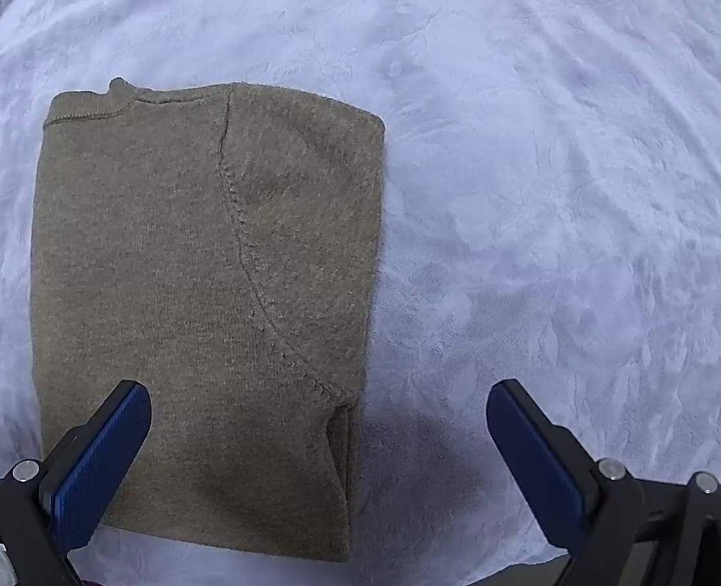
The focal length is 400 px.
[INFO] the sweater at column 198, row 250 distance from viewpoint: 205 millimeters
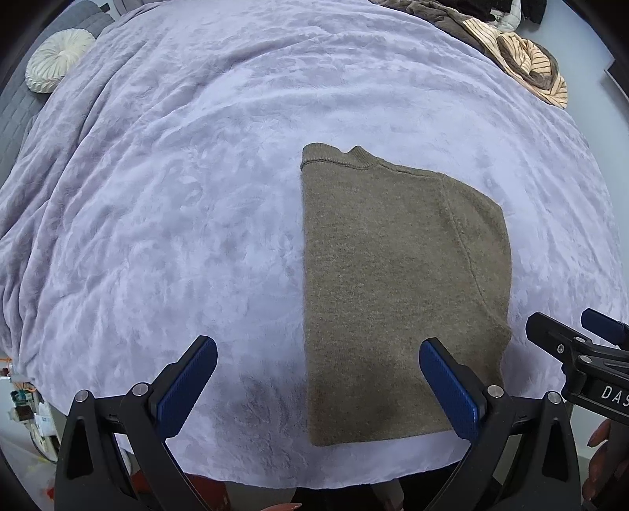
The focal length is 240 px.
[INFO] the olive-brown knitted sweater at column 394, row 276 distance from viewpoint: 206 millimeters
